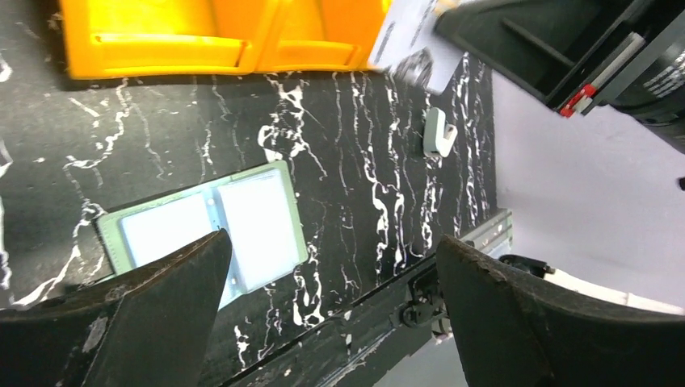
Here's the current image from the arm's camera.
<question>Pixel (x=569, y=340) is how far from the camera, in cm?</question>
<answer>I'd estimate 6.4 centimetres.</answer>
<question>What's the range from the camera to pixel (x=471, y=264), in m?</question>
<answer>It's roughly 0.110 metres from the lens.</answer>
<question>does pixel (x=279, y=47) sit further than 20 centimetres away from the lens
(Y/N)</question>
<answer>Y</answer>
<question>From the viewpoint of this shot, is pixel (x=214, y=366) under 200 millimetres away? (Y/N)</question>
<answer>N</answer>
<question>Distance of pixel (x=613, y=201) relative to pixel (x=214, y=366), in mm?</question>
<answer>Around 698 millimetres.</answer>
